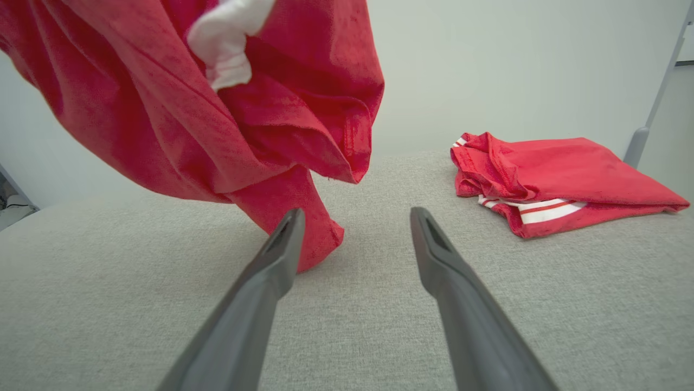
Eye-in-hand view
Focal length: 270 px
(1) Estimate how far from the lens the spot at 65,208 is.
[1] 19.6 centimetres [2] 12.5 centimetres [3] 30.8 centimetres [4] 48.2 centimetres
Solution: [4] 48.2 centimetres
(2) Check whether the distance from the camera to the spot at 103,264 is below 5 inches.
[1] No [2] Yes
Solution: [1] No
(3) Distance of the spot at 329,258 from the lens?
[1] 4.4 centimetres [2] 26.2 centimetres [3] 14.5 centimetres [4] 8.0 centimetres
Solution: [2] 26.2 centimetres
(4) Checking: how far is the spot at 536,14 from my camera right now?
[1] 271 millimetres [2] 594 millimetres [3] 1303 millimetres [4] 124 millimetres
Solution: [2] 594 millimetres
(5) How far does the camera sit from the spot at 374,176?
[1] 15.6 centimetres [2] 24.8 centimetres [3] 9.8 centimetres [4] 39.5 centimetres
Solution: [4] 39.5 centimetres
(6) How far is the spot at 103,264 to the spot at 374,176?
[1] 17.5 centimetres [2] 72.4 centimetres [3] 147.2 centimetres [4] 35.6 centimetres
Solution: [4] 35.6 centimetres
